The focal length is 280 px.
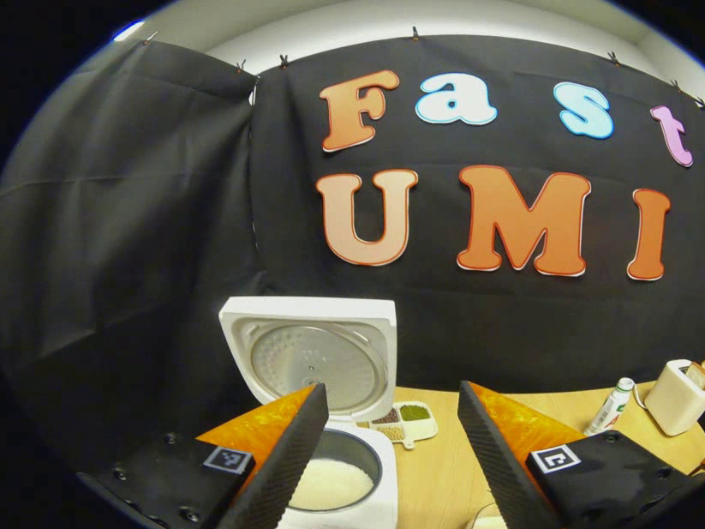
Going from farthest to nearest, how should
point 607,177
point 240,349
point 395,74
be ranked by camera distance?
point 395,74 > point 607,177 > point 240,349

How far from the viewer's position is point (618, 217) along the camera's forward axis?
435 millimetres

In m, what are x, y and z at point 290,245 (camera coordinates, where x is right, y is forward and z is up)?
(-0.234, 1.016, 0.081)

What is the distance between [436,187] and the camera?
2.246ft

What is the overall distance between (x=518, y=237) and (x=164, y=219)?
3.157ft

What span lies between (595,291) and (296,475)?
76.1cm

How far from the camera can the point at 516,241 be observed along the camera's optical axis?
59.5 cm

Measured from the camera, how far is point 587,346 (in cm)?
50.8

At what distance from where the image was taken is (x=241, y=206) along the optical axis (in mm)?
973

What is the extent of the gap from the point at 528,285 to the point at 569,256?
14.1 cm

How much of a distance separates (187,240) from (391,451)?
0.813 m

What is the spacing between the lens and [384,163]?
2.468ft

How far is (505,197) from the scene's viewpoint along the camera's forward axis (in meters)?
0.589

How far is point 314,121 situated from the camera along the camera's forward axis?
858 millimetres

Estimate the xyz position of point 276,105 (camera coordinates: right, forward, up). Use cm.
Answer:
(-33.4, 91.7, 73.1)

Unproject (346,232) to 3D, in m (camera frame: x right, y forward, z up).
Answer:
(-0.020, 0.865, 0.114)

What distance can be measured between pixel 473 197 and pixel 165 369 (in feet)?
3.345

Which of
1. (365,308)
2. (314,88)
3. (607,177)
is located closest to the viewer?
(365,308)

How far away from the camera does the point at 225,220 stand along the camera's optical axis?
90.3 cm

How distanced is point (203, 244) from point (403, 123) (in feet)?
2.459

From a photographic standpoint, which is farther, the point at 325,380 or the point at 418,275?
the point at 418,275

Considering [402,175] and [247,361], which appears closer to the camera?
[247,361]

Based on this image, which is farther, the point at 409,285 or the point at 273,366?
the point at 409,285
